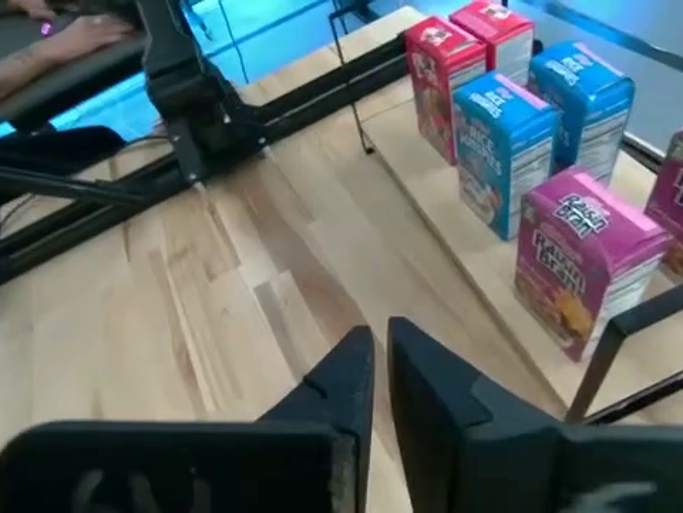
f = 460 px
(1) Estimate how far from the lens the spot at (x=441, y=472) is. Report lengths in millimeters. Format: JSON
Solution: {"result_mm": 65}
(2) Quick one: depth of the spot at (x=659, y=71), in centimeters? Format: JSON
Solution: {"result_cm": 190.1}
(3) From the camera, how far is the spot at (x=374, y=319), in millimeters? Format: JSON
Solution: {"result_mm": 462}
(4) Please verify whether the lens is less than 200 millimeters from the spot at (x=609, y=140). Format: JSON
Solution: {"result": false}
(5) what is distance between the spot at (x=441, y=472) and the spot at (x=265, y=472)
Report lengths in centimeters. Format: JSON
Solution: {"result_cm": 3.9}
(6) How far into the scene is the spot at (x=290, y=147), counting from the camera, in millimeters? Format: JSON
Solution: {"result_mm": 656}
